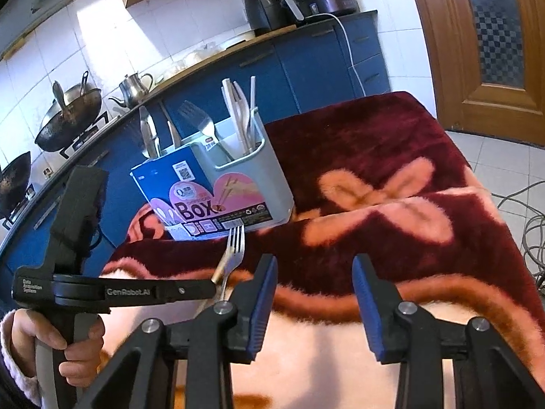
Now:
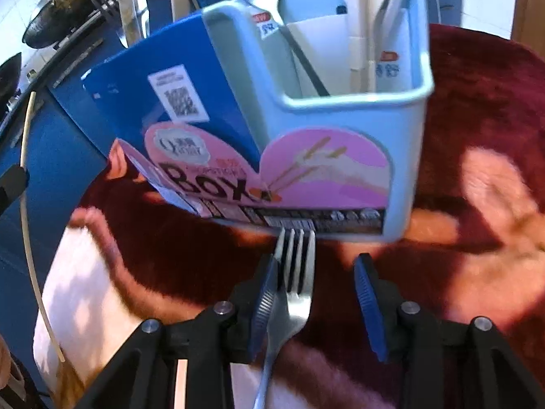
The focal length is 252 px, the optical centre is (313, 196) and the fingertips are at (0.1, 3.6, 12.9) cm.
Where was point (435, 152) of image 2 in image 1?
[305, 182]
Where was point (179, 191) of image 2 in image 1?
[183, 221]
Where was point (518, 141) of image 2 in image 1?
[356, 158]
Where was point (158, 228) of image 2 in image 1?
[169, 253]
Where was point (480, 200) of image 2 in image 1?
[333, 196]
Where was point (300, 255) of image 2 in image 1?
[238, 236]
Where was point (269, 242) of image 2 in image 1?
[226, 238]
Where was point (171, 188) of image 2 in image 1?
[179, 221]
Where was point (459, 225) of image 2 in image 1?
[320, 210]
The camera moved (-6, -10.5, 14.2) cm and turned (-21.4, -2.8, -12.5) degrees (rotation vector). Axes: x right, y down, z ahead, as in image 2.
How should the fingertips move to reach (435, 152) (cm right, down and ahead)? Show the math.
In image 1: (305, 182)
Lens distortion: too large to triangulate
Depth by eye ~ 15.4 cm
Right of the camera ~ 8.2 cm
Down from the camera ~ -3.0 cm
Offset = (right, down, depth) - fingertips = (8.2, -3.0, 15.4) - (0.1, 3.6, 12.9) = (8.1, -6.6, 2.5) cm
Between the fingers? no
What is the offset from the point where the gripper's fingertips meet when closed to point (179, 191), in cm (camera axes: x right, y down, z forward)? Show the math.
In image 1: (183, 221)
Lens distortion: noticeable, but triangulation still works here
Without the rotation = (183, 221) rotated by (21.4, 2.8, 12.5) degrees = (200, 97)
Shift in y = 97 - 191 = -94 px
Pixels from centre = 97 - 196 = -99 px
Depth = (focal length * move down - pixels from centre * move ahead) / shift = (252 * (-10.5) - (-99) * 14.2) / (-94) = (-2646 - (-1405.8)) / (-94) = -1240.2 / (-94) = 13.2 cm
Right of the camera ~ -7.8 cm
Down from the camera ~ -0.3 cm
Offset = (right, down, depth) - fingertips = (-7.8, -0.3, 13.2) - (0.1, 3.6, 12.9) = (-7.9, -3.9, 0.3) cm
Between the fingers? no
